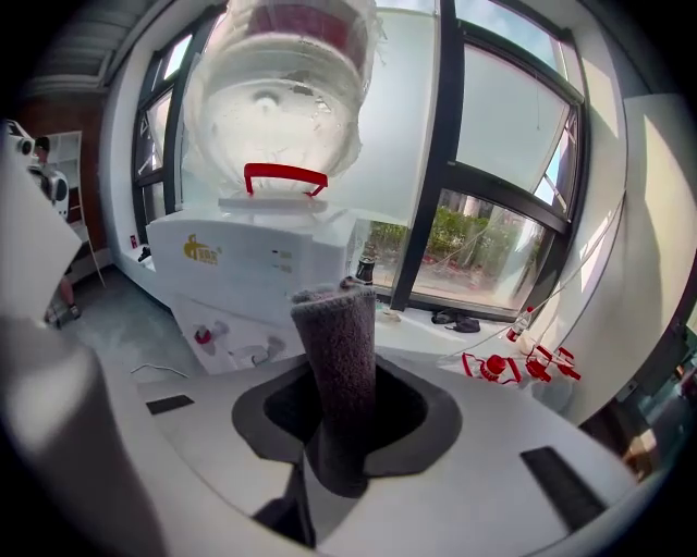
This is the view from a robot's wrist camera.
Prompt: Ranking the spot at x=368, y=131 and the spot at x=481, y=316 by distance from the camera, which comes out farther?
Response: spot at x=481, y=316

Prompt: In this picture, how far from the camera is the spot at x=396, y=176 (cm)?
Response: 64.8

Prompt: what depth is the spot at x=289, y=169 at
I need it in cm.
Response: 17.1

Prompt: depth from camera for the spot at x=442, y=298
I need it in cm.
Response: 86.6

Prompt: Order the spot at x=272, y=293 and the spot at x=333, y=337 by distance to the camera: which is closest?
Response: spot at x=333, y=337

